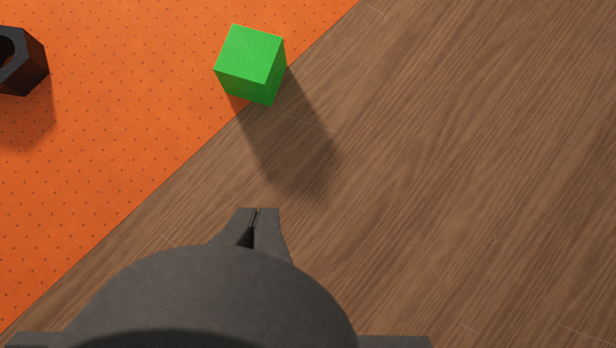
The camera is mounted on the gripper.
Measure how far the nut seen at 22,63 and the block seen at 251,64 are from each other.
About 0.144 metres.
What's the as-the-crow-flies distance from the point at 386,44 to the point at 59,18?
About 0.225 metres.
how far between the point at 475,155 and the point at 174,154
About 0.185 metres.
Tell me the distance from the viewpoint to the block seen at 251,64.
About 0.232 metres.
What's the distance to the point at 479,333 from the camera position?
About 0.223 metres.
